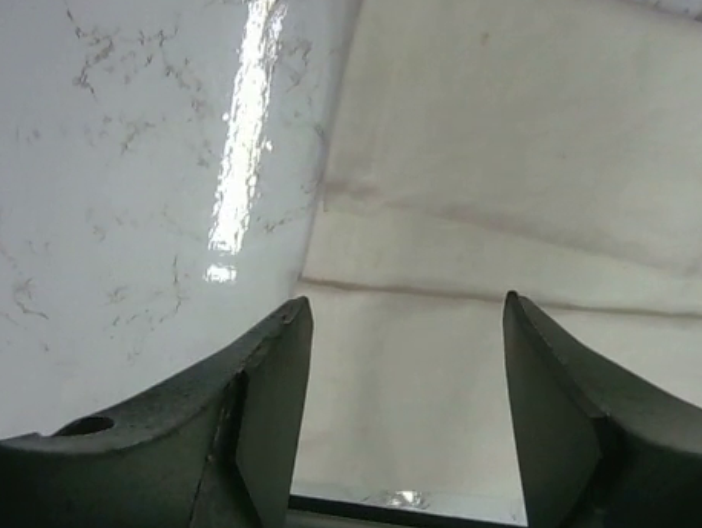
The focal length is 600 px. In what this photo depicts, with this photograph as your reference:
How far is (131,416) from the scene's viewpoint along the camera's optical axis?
82mm

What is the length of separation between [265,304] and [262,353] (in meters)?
0.183

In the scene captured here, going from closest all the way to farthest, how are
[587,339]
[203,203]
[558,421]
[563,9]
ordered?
[558,421]
[563,9]
[203,203]
[587,339]

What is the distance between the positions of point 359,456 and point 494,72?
207mm

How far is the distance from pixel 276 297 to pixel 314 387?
5.4 cm

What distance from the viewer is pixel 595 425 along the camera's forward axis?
0.233 feet

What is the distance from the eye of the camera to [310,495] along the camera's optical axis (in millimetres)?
337

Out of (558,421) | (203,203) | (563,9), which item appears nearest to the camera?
(558,421)

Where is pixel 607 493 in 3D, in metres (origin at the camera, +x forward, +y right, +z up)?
(0.067, 0.029, -0.026)

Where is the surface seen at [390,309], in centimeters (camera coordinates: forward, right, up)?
(28.7, 1.9, -2.1)

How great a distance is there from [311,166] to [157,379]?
0.133m

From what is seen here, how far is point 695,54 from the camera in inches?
9.26

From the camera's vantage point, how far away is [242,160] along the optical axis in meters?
0.258

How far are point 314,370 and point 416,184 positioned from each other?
0.349ft

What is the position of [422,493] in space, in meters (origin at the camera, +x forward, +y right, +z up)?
(0.336, 0.040, -0.127)

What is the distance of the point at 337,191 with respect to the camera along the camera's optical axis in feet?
0.864

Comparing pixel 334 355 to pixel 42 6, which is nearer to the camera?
pixel 42 6

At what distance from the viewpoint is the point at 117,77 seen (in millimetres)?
245

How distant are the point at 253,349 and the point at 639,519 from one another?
0.228 feet

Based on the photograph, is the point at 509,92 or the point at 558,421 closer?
the point at 558,421

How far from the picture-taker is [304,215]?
0.880 ft

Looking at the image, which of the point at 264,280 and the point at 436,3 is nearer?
the point at 436,3

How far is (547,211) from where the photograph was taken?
0.870ft
